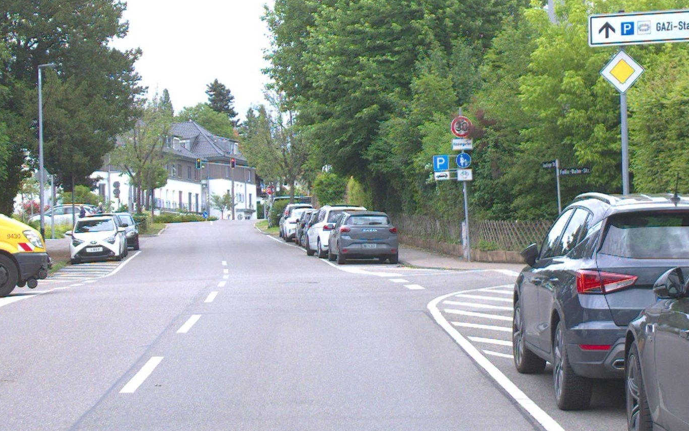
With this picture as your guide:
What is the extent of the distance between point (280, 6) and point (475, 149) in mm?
23125

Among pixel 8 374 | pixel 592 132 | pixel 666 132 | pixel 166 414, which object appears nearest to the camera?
pixel 166 414

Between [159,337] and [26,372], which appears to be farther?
[159,337]

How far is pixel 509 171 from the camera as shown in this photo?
47.6 m

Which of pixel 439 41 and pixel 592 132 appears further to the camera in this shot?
pixel 439 41

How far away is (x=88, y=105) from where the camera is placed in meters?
59.8

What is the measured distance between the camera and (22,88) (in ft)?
196

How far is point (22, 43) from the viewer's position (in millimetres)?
58357

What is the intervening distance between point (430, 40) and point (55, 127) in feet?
46.6

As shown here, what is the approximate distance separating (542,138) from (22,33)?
823 inches

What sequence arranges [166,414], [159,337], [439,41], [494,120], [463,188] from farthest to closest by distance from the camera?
[439,41] > [463,188] > [494,120] > [159,337] > [166,414]

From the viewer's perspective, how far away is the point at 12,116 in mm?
58626

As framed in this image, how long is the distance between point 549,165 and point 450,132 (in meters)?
6.41

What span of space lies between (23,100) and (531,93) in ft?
73.5

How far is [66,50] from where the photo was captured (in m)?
61.4

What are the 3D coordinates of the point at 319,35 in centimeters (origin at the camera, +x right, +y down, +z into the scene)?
(-95, -679, 6597)

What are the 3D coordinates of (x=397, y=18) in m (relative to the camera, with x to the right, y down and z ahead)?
(2.00, -7.32, 64.91)

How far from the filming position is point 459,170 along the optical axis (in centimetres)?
4883

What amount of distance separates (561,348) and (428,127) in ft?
144

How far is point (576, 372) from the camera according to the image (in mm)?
12245

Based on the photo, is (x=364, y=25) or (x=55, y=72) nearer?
(x=55, y=72)

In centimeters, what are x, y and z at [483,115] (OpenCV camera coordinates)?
(389, -279, 4880)

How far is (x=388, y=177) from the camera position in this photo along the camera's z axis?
74.1m
